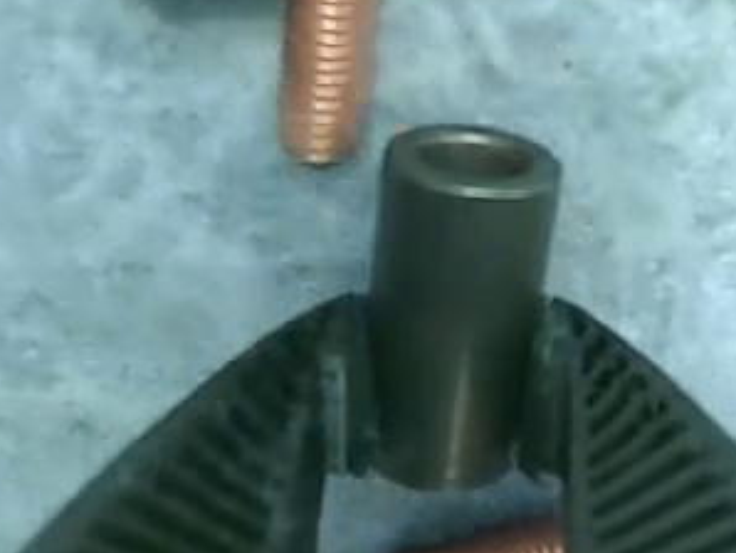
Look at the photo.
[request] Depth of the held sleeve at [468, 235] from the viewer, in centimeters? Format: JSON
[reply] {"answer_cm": 10.4}
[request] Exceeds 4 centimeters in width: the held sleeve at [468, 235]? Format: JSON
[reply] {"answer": false}
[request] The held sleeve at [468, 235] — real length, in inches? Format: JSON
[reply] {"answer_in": 1.5}
